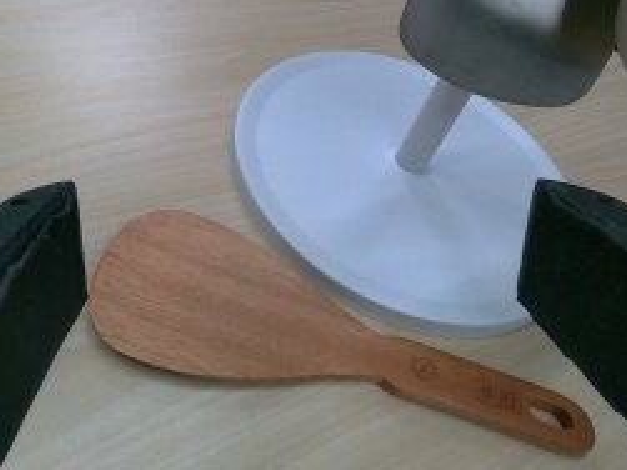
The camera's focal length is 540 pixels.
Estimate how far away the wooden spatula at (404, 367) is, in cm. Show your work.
Physical size ≈ 21.8 cm
Edge pixels: (100, 266), (593, 430)
Apparent size = √((593 - 100)² + (430 - 266)²) = 520 px
Distance from the camera = focal length × physical size / apparent size = 540 × 21.8 / 520 = 22.6 cm
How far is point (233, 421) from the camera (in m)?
0.203
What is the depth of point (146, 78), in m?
0.326
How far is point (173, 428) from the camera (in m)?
0.197
